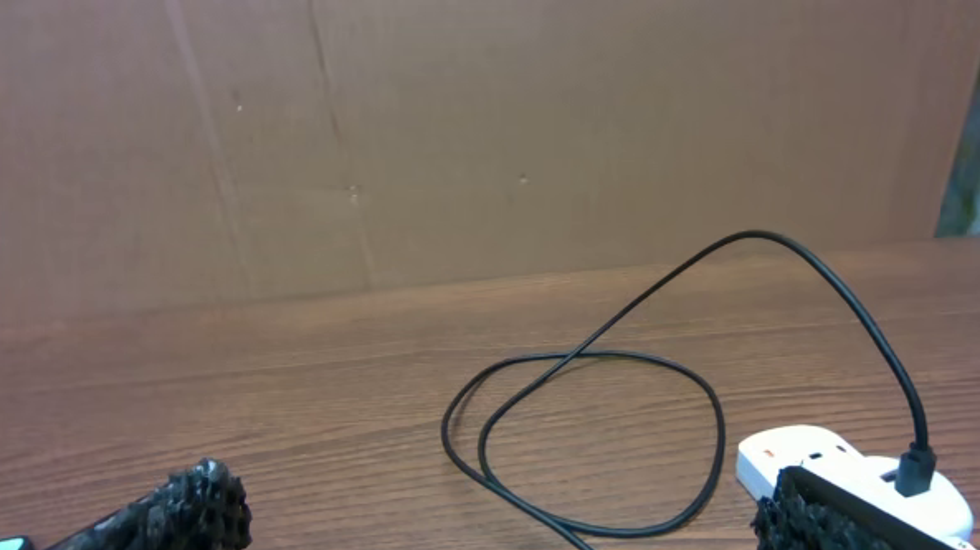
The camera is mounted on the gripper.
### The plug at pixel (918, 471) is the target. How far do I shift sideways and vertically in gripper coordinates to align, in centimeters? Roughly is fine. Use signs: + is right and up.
(17, -9)

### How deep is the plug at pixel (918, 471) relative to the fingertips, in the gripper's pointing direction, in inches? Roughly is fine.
4

